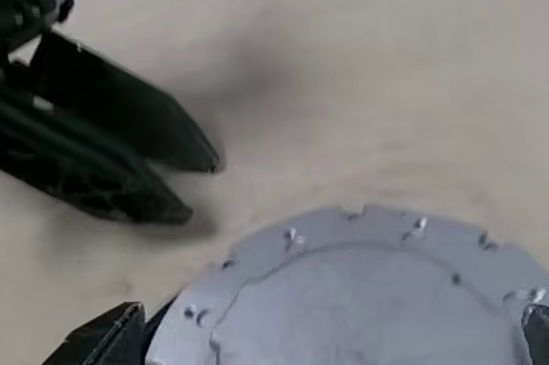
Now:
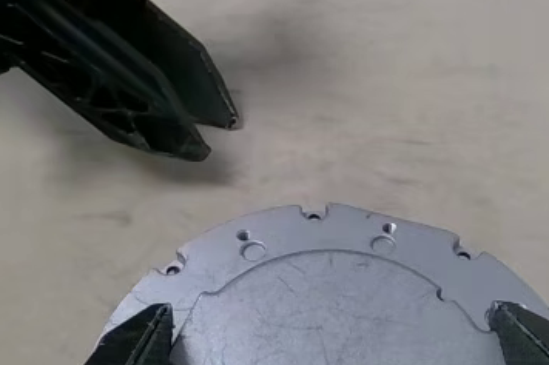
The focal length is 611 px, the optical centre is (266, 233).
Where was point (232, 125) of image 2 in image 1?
[214, 169]
